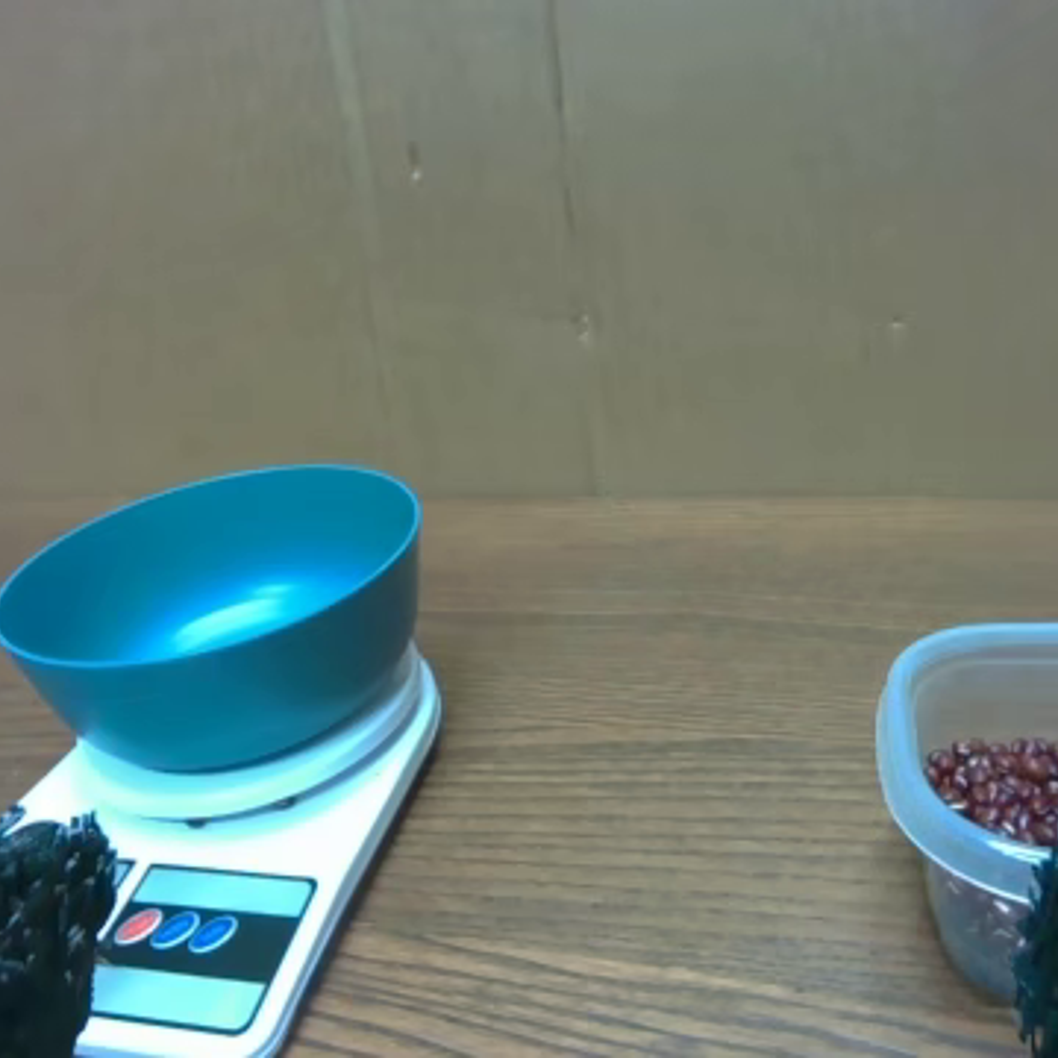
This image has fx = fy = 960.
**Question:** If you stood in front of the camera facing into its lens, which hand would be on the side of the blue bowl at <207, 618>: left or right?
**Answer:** right

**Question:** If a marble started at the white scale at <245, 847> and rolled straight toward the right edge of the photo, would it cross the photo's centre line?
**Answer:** yes

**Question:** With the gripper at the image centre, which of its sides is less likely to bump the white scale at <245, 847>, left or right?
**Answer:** right

